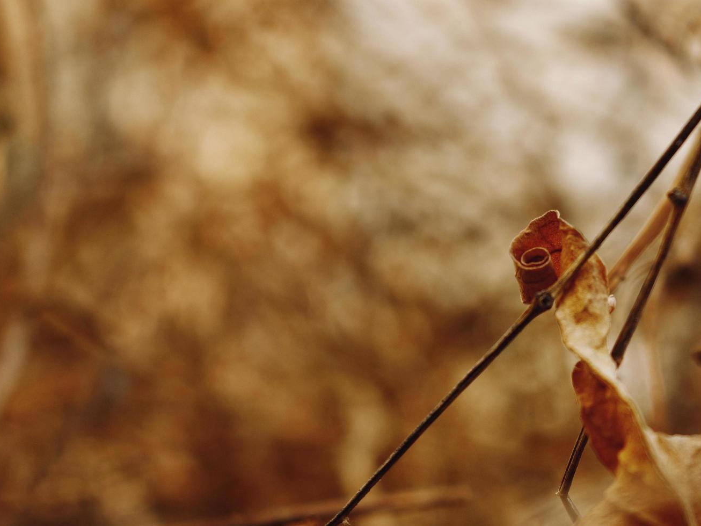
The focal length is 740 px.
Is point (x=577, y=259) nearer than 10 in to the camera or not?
yes
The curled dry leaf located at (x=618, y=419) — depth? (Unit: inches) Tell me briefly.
It's roughly 4.3 in from the lens.
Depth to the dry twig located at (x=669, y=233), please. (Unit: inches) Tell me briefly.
About 4.7 in from the camera.
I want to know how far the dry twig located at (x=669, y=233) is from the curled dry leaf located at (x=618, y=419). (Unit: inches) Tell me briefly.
Best guess: 1.3 in.
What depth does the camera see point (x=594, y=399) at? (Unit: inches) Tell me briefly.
4.4 in or so.
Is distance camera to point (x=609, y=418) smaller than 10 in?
yes
